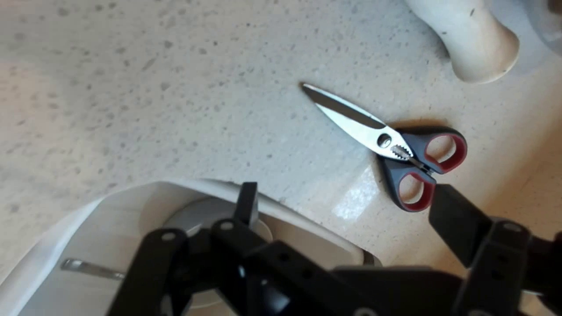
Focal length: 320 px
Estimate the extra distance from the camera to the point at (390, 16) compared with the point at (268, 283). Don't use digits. thirteen centimetres
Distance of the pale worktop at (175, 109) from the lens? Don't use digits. seventeen centimetres
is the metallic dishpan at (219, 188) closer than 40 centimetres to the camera yep
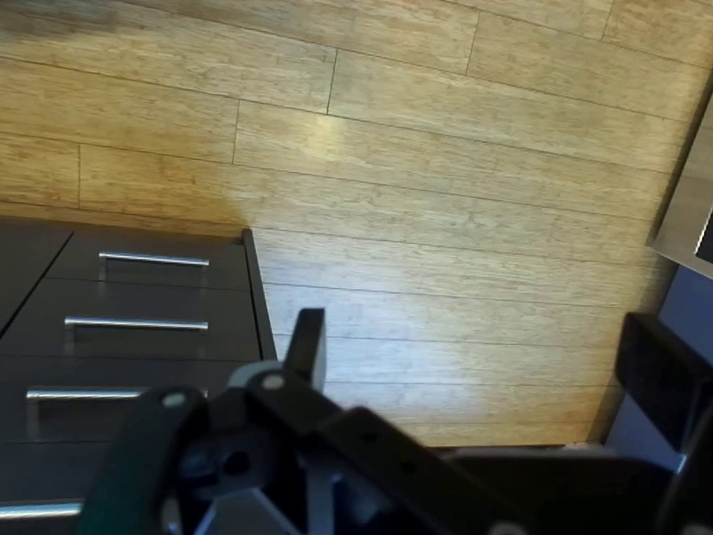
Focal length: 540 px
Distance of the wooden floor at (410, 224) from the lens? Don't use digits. one hundred thirty-seven centimetres
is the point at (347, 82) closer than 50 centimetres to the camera nope
